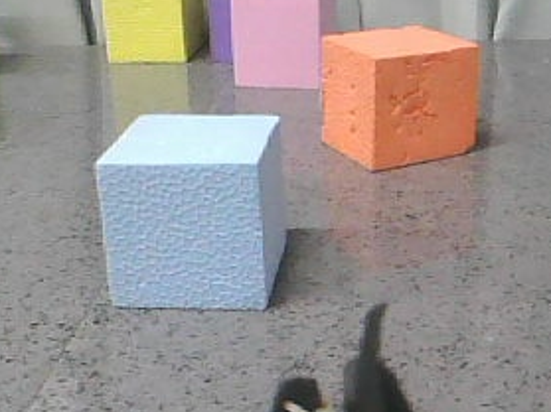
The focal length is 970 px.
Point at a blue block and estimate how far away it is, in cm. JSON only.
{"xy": [194, 219], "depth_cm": 35.3}
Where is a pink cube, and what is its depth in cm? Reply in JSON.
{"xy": [281, 18], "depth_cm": 63.6}
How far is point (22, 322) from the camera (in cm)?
36.2
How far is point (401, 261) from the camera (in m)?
0.399
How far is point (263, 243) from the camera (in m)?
0.357
